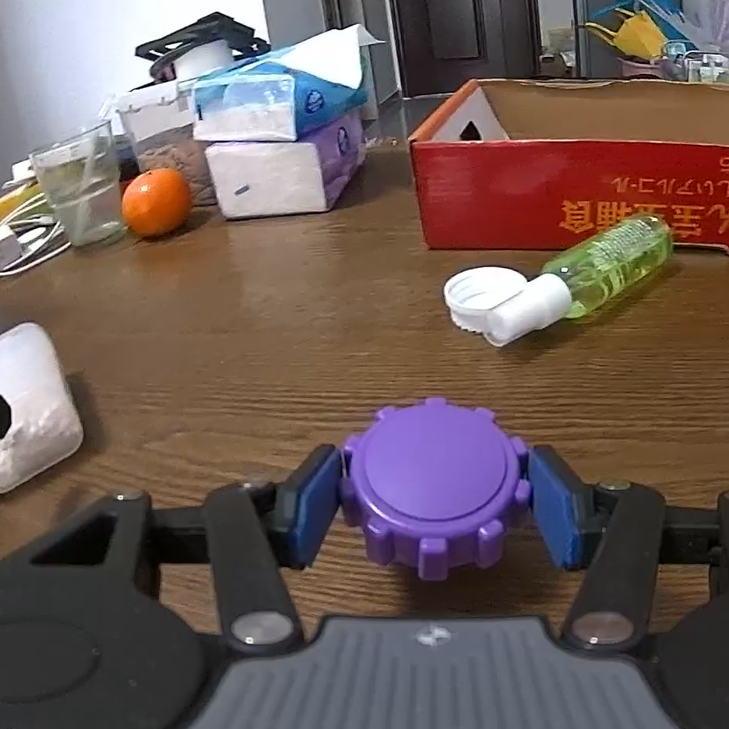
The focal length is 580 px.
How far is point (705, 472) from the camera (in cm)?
19.5
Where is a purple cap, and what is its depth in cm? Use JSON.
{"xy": [434, 488], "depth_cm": 13.0}
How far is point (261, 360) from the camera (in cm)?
29.0
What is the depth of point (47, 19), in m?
2.438
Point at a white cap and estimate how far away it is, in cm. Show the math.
Location: (543, 302)
Endpoints: (484, 334), (568, 287)
Apparent span = √((568 − 484)² + (334 − 287)²) = 96 px
Actual span ≈ 4.5 cm
Depth = focal length × actual span ÷ apparent span = 580 × 4.5 ÷ 96 = 27.2 cm
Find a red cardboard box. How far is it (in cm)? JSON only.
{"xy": [517, 165], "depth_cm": 32.7}
